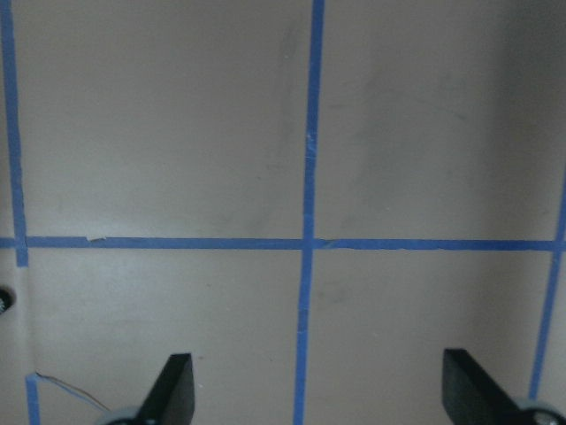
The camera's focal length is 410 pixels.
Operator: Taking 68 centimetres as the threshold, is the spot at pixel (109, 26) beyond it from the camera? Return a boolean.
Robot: false
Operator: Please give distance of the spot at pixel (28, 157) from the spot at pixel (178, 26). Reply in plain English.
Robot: Straight-line distance, the spot at pixel (28, 157) to the spot at pixel (178, 26): 16.3 centimetres.
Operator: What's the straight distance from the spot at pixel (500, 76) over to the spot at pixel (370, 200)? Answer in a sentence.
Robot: The distance of the spot at pixel (500, 76) from the spot at pixel (370, 200) is about 15.4 centimetres.
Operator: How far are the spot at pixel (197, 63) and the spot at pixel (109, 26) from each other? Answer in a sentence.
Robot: Taking depth into account, the spot at pixel (197, 63) and the spot at pixel (109, 26) are 7.3 centimetres apart.
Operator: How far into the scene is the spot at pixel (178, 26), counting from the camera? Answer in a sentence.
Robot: The range from the camera to the spot at pixel (178, 26) is 32.7 centimetres.
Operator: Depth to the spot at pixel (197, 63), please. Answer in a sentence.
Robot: From where the picture was taken, the spot at pixel (197, 63) is about 33.3 centimetres away.
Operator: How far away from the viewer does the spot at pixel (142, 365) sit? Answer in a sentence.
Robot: The camera sees the spot at pixel (142, 365) at a depth of 37.7 centimetres.
